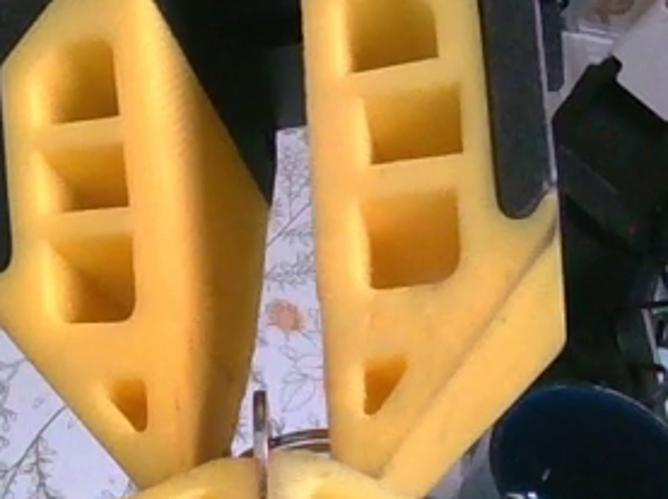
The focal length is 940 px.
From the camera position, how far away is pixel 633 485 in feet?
1.35

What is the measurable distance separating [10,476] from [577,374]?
0.29 m

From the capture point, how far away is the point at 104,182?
0.11m

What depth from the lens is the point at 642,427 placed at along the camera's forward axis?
40.4 cm

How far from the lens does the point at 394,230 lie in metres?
0.10

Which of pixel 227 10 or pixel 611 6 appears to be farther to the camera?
pixel 611 6

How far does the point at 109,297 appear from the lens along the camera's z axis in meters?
0.12

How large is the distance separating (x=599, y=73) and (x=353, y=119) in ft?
1.28

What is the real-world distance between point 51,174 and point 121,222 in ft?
0.04

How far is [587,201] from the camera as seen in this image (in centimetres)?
47.2

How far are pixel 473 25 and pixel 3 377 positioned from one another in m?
0.40

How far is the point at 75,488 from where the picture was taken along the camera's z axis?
418 millimetres

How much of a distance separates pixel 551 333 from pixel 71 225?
0.06 m

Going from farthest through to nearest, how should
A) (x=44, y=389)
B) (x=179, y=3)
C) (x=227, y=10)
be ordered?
1. (x=44, y=389)
2. (x=227, y=10)
3. (x=179, y=3)

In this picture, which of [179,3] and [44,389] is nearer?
[179,3]

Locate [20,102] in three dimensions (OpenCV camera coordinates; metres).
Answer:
(-0.038, -0.018, 0.111)

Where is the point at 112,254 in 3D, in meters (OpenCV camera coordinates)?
(-0.026, 0.001, 0.110)

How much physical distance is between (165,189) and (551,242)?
43 millimetres

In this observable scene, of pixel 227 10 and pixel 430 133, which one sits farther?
pixel 227 10

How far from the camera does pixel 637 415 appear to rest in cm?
40.4

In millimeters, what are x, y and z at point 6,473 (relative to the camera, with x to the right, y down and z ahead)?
(-146, 99, 415)

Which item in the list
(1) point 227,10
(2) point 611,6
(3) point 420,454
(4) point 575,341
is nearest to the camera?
(3) point 420,454

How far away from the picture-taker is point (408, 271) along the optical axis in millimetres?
111
